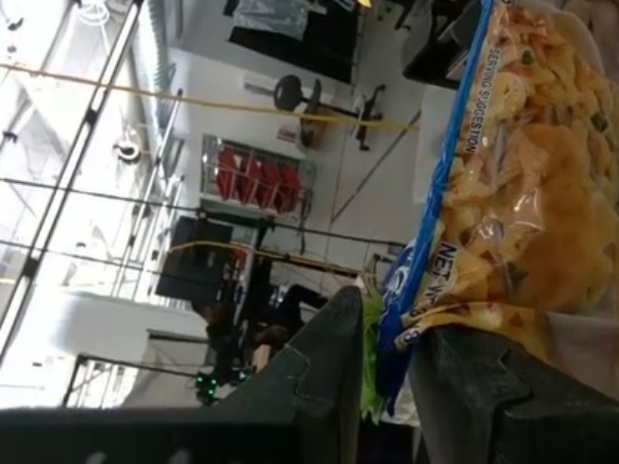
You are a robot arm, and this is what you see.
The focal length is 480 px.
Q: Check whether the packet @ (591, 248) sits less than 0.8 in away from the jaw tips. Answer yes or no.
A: No.
